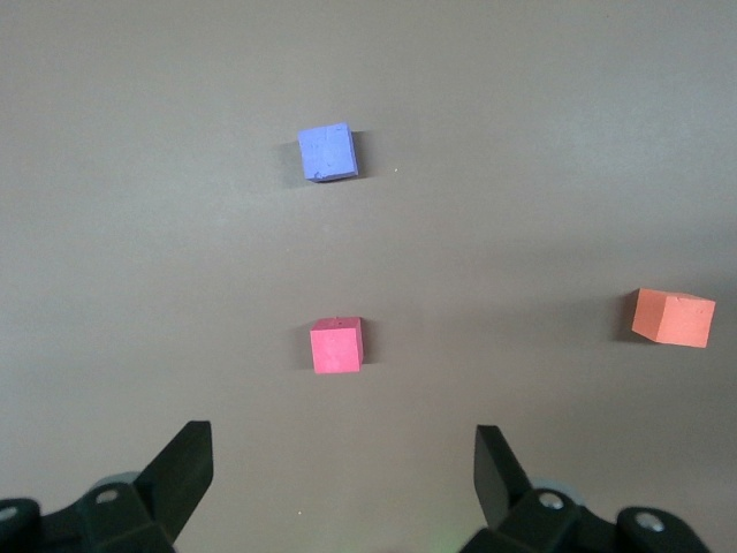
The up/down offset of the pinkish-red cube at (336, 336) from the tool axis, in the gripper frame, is 4.4 centimeters down.
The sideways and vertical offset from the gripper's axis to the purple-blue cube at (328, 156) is 4.3 centimeters left and 18.0 centimeters up.
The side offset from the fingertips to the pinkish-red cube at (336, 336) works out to 3.5 centimeters left.
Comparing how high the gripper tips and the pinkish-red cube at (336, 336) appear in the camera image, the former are lower.
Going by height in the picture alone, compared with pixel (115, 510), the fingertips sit higher.
